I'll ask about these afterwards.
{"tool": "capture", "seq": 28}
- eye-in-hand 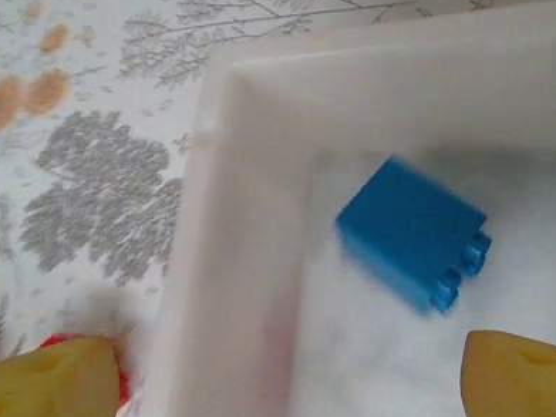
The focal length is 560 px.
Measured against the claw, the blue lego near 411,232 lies right.
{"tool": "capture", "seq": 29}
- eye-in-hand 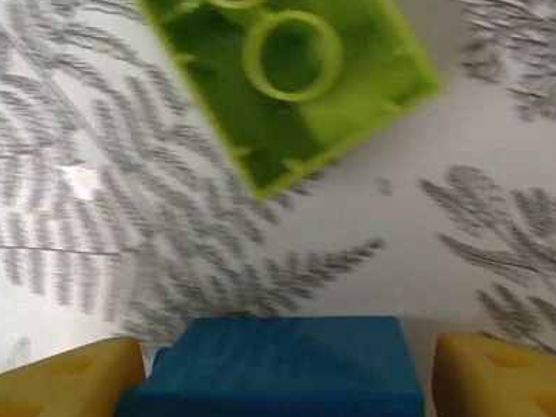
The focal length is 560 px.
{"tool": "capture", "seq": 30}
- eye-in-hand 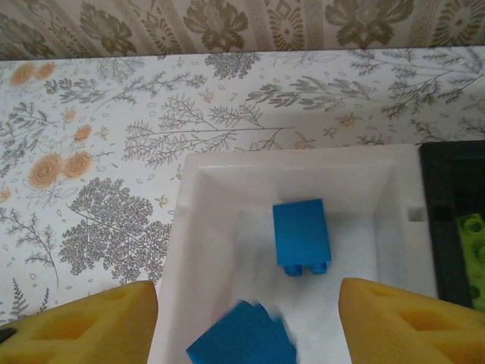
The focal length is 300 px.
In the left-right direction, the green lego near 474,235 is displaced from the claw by 127 millimeters right.
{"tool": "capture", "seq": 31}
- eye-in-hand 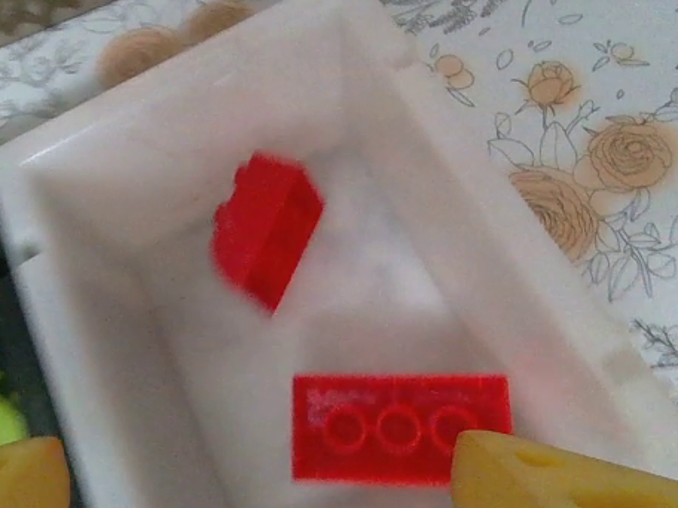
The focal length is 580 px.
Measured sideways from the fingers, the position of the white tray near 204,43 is 14 millimeters left.
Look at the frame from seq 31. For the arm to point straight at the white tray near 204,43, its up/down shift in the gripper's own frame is 53 millimeters up.
